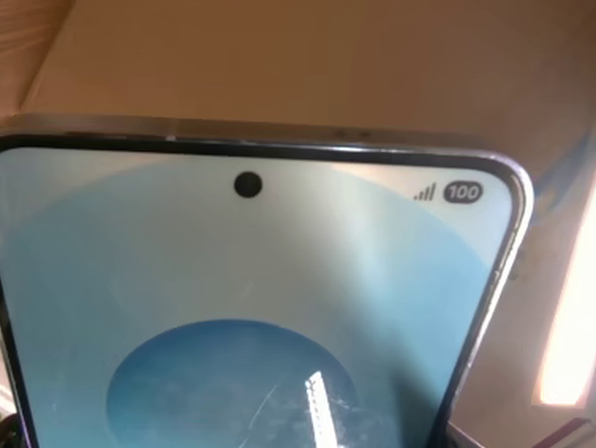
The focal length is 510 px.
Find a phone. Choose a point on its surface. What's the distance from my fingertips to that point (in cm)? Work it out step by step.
Where the fingertips would meet: pixel (223, 441), depth ≈ 9.5 cm
Phone: pixel (247, 273), depth ≈ 7.2 cm
Forward = object depth - fingertip depth = 7.2 - 9.5 = -2.3 cm
Right of the fingertips ≈ 0.4 cm
Down from the fingertips ≈ -3.2 cm
Straight-line distance = √(forward² + right² + down²) = √((-2.3)² + 0.4² + (-3.2)²) = 4.0 cm
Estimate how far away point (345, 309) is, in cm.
7.4
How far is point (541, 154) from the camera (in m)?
0.90
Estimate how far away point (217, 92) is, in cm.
85.2
